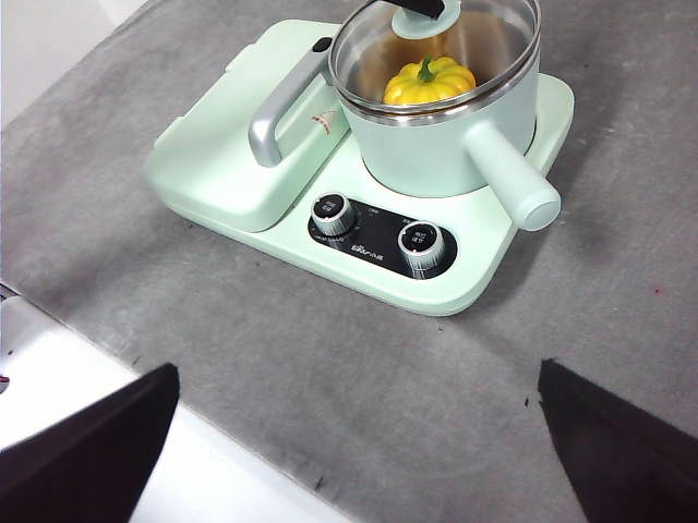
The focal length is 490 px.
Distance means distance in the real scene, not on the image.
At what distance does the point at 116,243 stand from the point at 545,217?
1.540 ft

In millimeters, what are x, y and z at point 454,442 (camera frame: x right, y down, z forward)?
(68, 130, 350)

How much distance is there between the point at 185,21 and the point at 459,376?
0.77 meters

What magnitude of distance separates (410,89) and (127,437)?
372 mm

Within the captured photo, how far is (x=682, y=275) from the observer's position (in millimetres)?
376

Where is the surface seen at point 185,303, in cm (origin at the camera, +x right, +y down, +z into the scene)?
(-17.0, 4.3, 48.7)

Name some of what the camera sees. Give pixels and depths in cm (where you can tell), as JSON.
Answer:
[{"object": "pumpkin", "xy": [429, 81], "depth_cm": 41.3}, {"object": "grey desk", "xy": [326, 381], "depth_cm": 40.1}, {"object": "glass lid", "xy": [435, 49]}, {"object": "small steamer", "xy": [435, 141], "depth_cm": 35.3}]

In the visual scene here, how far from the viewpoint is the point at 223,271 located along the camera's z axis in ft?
1.64

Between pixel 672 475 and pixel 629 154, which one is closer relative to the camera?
pixel 672 475

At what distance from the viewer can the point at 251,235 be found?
0.44 m

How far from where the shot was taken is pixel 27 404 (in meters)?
0.47

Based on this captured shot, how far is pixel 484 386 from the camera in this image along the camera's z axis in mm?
367

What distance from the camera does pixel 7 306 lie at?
55.3 cm

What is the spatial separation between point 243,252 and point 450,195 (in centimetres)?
22.5

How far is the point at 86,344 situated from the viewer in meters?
0.49

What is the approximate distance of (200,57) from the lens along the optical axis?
2.488 ft

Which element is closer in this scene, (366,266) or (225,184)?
(366,266)

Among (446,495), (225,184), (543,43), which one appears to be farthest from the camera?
(543,43)
